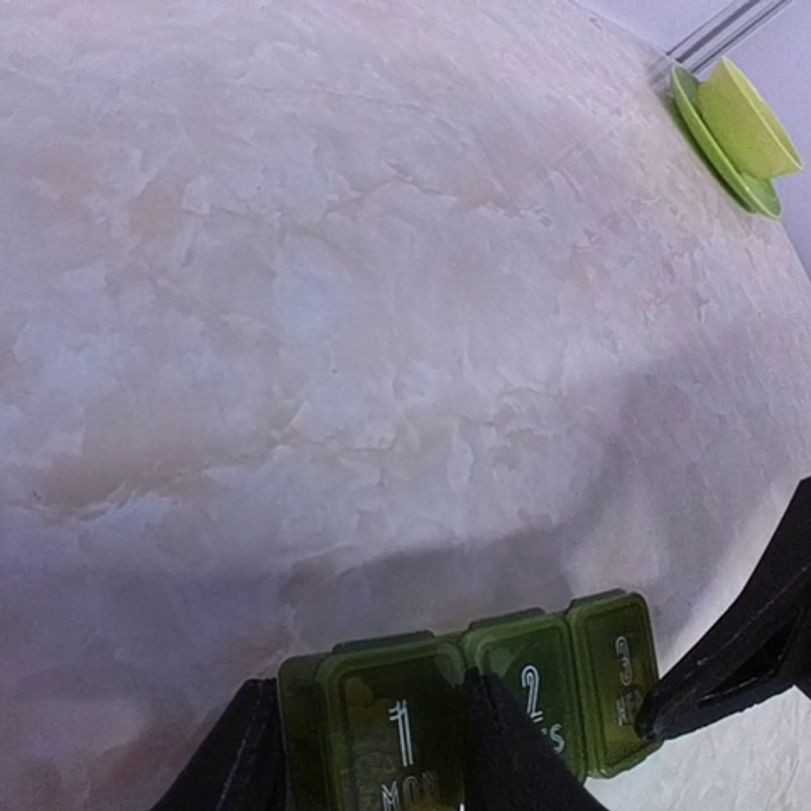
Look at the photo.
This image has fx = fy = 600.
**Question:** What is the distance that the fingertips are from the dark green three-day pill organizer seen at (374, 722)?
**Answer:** 0.8 centimetres.

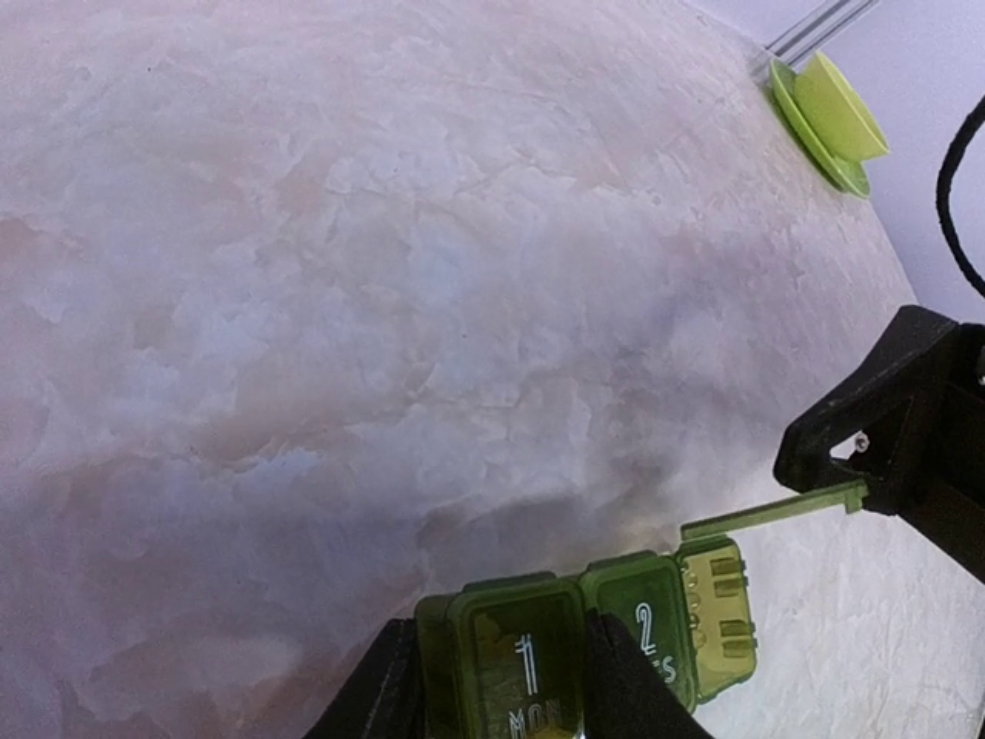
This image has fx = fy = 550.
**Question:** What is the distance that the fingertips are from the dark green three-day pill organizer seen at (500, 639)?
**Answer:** 0.8 centimetres.

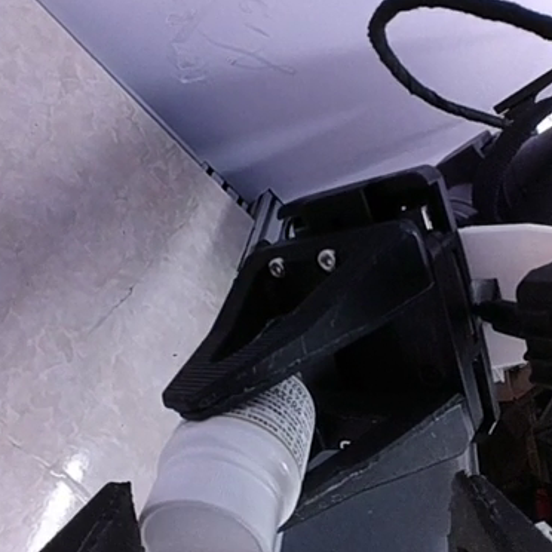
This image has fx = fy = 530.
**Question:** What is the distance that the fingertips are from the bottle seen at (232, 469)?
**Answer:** 1.5 centimetres.

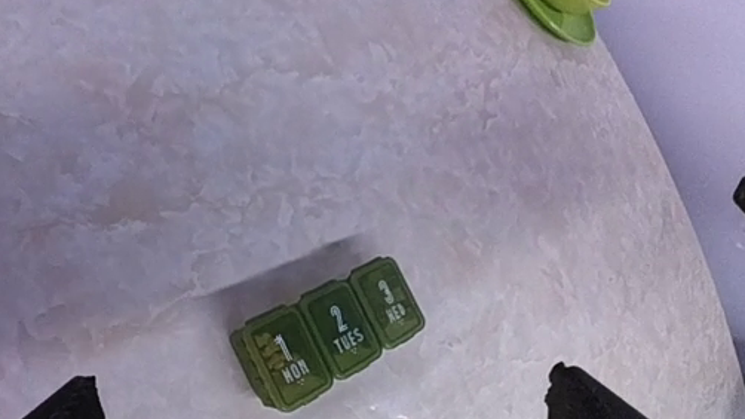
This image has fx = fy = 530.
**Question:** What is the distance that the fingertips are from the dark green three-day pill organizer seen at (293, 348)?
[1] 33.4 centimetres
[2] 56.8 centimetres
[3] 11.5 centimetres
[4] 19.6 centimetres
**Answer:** [3] 11.5 centimetres

